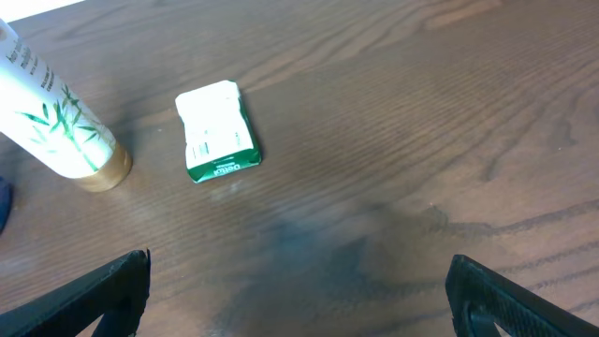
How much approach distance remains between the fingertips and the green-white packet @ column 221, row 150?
14.6 centimeters or so.
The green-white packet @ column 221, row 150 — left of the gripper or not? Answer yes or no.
Yes
